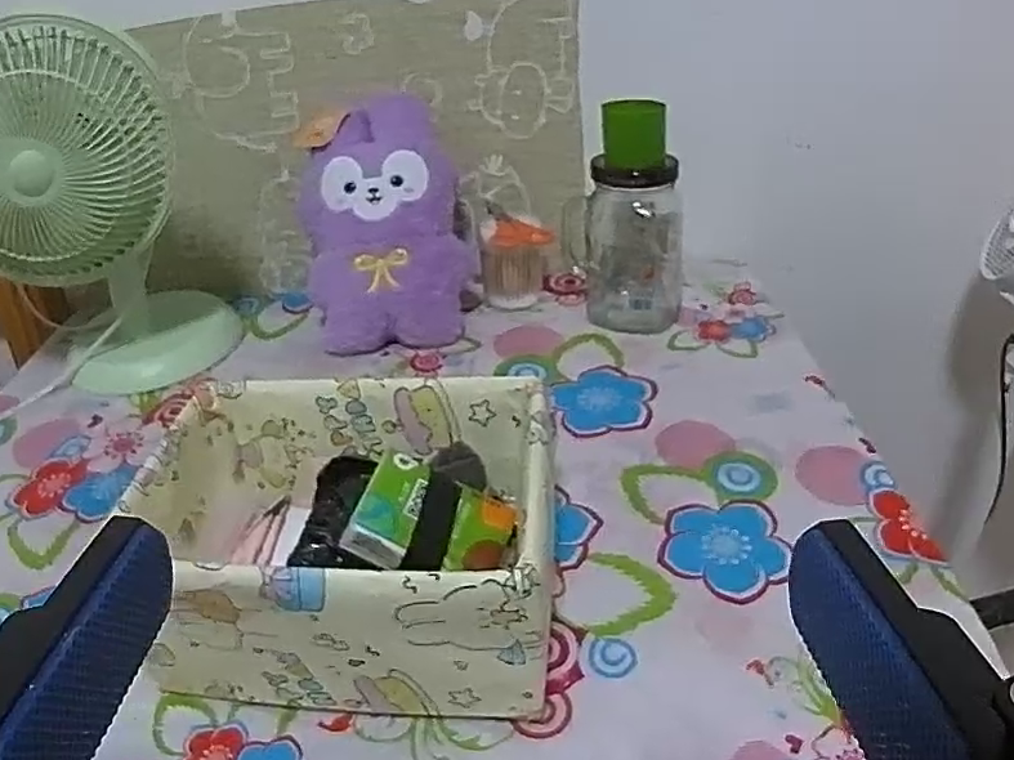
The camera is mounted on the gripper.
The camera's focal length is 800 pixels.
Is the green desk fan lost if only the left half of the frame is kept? No
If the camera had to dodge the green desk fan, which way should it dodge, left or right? Right
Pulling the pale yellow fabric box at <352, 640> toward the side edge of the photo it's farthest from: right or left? Right
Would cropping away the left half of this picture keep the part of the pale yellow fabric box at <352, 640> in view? No
